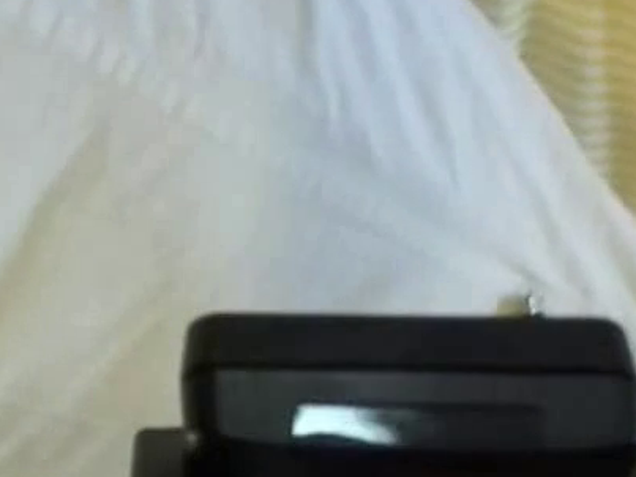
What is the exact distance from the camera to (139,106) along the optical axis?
320 mm

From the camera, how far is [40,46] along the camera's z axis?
0.297 meters

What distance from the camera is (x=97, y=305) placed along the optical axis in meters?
0.330

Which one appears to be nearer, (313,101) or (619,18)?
(313,101)

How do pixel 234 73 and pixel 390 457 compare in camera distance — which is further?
pixel 234 73

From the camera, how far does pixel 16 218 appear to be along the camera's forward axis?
12.06 inches

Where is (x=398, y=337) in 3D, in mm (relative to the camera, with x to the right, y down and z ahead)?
(10, 12, 144)

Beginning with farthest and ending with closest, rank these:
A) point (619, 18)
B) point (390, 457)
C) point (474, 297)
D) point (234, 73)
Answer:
point (619, 18) > point (474, 297) > point (234, 73) > point (390, 457)

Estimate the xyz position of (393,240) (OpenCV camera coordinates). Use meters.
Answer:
(0.024, 0.001, 0.382)

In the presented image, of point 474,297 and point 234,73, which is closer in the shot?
point 234,73

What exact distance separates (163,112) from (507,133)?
148mm

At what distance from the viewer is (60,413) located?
0.341m

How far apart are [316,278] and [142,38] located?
0.096 metres

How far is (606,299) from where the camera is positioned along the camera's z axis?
17.78 inches

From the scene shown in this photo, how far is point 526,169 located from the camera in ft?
1.409

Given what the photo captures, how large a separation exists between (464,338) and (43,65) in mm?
188

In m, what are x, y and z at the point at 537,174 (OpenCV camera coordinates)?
(0.077, -0.022, 0.434)

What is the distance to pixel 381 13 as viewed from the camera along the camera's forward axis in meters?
0.385

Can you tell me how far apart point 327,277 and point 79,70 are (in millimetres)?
108

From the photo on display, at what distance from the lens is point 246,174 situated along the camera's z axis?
34.4cm

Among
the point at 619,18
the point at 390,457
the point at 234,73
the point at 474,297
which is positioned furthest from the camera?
the point at 619,18

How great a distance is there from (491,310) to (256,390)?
0.940ft
